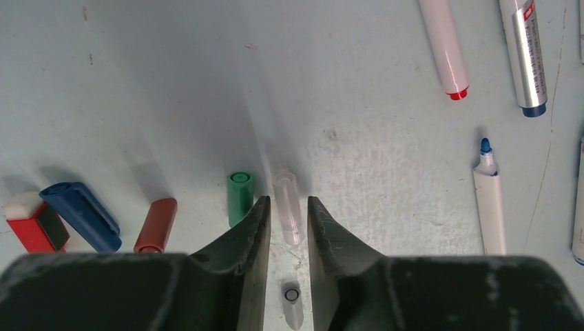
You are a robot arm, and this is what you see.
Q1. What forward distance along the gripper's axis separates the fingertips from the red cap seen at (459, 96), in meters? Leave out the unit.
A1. 0.02

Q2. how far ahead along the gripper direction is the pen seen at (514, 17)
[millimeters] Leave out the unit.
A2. 37

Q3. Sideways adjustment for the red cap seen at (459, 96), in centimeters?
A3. 7 to the right

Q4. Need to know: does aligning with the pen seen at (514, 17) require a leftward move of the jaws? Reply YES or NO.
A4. NO

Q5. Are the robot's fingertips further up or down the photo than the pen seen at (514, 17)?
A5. down

